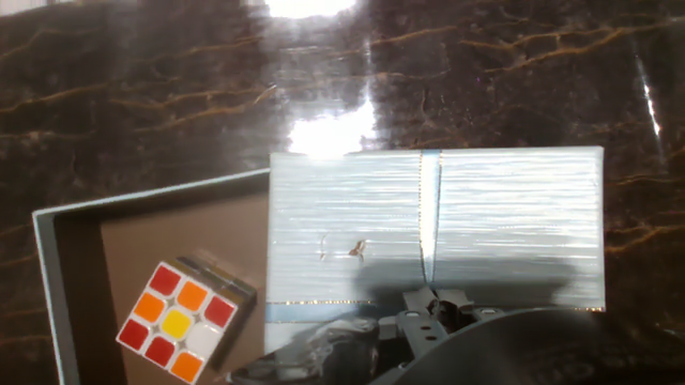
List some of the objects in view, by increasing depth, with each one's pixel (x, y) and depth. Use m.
rubik's cube: [188, 306], 0.292 m
open brown box: [97, 258], 0.339 m

